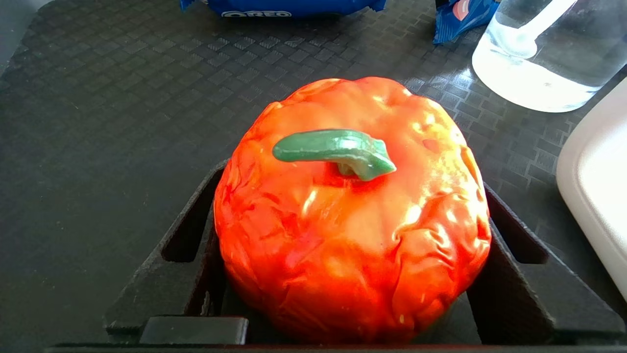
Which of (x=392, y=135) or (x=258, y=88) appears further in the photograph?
(x=258, y=88)

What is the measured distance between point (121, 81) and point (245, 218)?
0.13m

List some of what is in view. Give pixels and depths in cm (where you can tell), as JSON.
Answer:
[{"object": "clear glass", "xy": [544, 49]}, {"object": "dark textured mat", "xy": [108, 123], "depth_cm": 14.3}]

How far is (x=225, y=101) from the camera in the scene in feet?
0.52

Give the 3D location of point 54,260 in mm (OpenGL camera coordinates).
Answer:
(-90, -28, -108)

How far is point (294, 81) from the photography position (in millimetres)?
169

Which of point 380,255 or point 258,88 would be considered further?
point 258,88

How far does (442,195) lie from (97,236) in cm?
11.7

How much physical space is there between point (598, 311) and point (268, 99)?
0.14m

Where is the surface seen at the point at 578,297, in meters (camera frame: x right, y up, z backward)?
(0.056, -0.026, -0.067)

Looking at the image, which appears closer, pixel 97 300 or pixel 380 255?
pixel 380 255

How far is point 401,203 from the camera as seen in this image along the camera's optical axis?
0.07 m

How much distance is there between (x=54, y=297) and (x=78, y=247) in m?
0.02

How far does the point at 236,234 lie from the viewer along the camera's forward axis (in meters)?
0.07

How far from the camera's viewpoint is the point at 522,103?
0.17 metres

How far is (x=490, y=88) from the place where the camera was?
177mm

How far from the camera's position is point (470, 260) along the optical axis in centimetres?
7.1

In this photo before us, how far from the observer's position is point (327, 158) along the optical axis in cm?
6.7
